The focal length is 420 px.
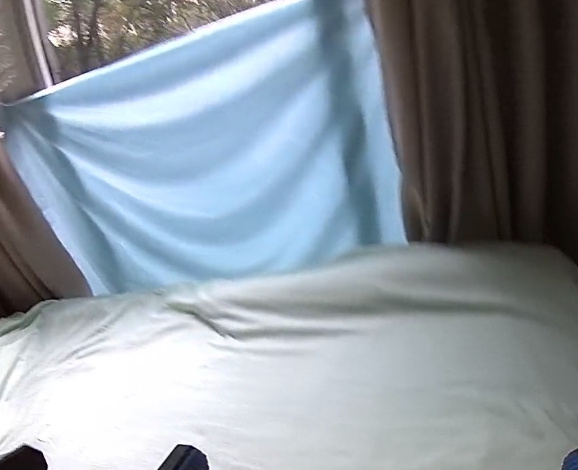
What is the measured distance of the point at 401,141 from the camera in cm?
71.3

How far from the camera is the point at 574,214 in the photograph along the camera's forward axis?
0.70 metres

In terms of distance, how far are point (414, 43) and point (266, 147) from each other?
0.43 m

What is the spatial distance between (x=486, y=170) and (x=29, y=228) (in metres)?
1.14

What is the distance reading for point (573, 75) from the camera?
58.1 centimetres

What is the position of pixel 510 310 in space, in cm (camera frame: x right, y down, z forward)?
(34.5, 11.1, 58.5)

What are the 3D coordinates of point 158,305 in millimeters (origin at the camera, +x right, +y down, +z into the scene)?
(-296, 144, 903)

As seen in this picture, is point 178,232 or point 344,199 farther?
point 178,232

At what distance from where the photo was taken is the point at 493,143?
67.9 cm

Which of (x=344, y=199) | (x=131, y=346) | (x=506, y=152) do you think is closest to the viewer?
(x=506, y=152)

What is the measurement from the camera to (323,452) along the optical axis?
19.32 inches

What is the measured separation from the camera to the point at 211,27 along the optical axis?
33.51 inches

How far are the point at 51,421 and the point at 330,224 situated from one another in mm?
780

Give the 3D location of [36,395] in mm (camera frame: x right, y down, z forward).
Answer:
(-601, 313, 785)

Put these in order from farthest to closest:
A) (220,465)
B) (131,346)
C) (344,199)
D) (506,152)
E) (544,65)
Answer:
(344,199) → (131,346) → (506,152) → (544,65) → (220,465)

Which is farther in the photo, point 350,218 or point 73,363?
point 350,218

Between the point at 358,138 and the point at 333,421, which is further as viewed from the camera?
the point at 358,138

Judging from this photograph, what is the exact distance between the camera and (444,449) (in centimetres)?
43.6

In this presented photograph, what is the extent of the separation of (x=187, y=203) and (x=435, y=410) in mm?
801

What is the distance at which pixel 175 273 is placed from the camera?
117.7 centimetres

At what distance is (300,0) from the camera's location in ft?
2.58

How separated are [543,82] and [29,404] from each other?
121.9cm

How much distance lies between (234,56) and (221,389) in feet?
2.22
